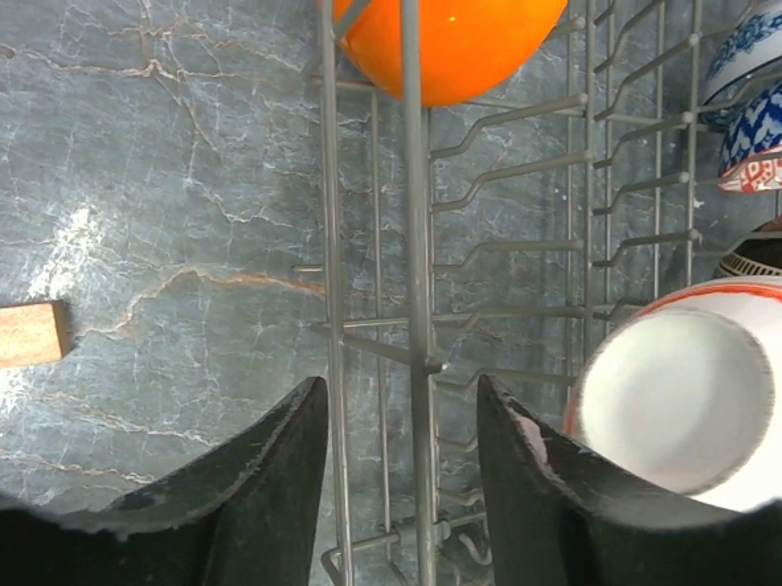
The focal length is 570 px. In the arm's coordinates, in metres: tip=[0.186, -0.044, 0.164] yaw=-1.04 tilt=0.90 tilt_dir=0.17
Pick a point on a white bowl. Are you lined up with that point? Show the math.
White bowl: at (766, 389)
Where the gripper would land, going straight down: (278, 338)
Offset right in the picture ≈ 0.057 m
Offset up in the picture ≈ 0.006 m, ignoring height (the point only appears below the landing spot because of the viewpoint)
Picture right, in the arm's axes = (cos(yaw), sin(yaw)) = (cos(-1.04), sin(-1.04)) = (0.506, -0.862)
Picture up, in the arm's axes = (-sin(yaw), cos(yaw)) = (0.862, 0.506)
Move = offset right · picture right + offset up · picture up = 0.057 · (0.506, -0.862) + 0.006 · (0.862, 0.506) = (0.034, -0.046) m
New position = tip + move = (0.186, -0.044) + (0.034, -0.046) = (0.220, -0.090) m
Length of the move = √(0.034² + (-0.046)²) = 0.057 m
Lined up (within 0.02 m)? 0.057 ≥ 0.02, so no
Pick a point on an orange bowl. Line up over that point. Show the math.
Orange bowl: at (482, 33)
Where the gripper would land, going straight down: (278, 338)
Offset right in the picture ≈ 0.051 m
Offset up in the picture ≈ 0.117 m
Picture right, in the arm's axes = (cos(yaw), sin(yaw)) = (cos(-1.04), sin(-1.04)) = (0.506, -0.862)
Picture up, in the arm's axes = (-sin(yaw), cos(yaw)) = (0.862, 0.506)
Move = offset right · picture right + offset up · picture up = 0.051 · (0.506, -0.862) + 0.117 · (0.862, 0.506) = (0.127, 0.015) m
New position = tip + move = (0.186, -0.044) + (0.127, 0.015) = (0.313, -0.029) m
Length of the move = √(0.127² + 0.015²) = 0.128 m
Already lined up (within 0.02 m)? 0.128 ≥ 0.02, so no
